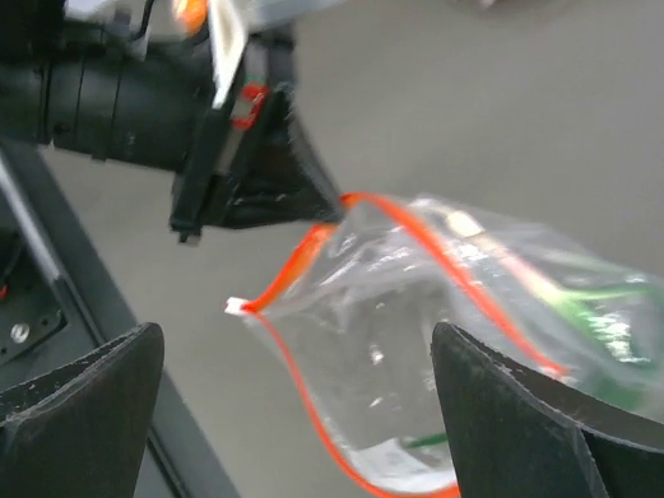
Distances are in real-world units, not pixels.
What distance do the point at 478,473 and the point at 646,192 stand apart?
0.386 m

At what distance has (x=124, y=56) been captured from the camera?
19.7 centimetres

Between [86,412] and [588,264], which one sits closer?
[86,412]

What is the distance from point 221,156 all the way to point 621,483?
18.4 centimetres

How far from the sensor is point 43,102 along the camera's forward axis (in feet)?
0.618

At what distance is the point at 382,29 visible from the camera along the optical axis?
0.512 meters

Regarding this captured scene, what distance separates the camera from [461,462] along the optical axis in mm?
120

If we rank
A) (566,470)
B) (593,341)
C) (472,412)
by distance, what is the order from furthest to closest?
(593,341) > (472,412) > (566,470)

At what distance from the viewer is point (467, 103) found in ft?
1.528

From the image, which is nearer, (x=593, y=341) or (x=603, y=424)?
(x=603, y=424)

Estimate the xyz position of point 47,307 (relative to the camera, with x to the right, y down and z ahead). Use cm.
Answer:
(-24.4, 5.0, 41.4)

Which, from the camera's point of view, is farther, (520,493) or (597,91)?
(597,91)

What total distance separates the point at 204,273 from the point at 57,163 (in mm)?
208

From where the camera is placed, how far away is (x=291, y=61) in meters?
0.210

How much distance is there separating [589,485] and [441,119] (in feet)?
1.398

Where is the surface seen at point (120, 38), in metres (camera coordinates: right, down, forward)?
(-0.085, -0.084, 0.197)

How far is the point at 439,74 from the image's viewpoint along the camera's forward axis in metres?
0.483

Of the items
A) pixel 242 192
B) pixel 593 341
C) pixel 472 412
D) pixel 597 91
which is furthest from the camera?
pixel 597 91

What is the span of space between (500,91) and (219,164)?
34.1cm

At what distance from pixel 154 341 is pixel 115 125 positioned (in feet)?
0.357

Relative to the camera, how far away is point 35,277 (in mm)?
428

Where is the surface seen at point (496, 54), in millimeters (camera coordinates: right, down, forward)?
(156, -185, 485)

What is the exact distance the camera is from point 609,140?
435mm
